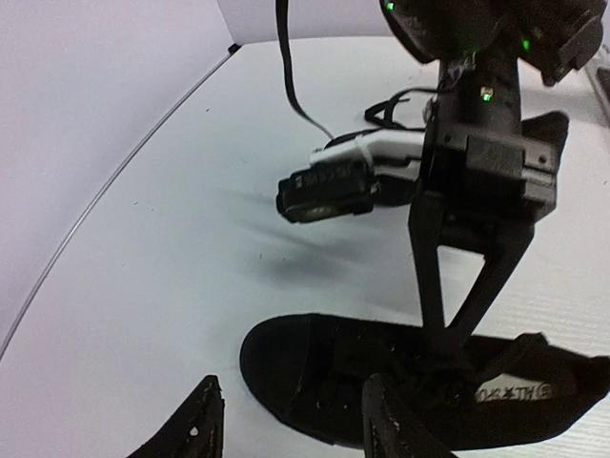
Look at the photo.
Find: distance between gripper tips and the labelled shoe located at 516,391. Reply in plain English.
Straight-line range from the fingertips to the labelled shoe located at 516,391: 171 millimetres.
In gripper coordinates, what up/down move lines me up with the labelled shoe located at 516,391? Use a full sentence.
In the gripper's own frame, the vertical correction needed to align with the labelled shoe located at 516,391 is 83 millimetres down.
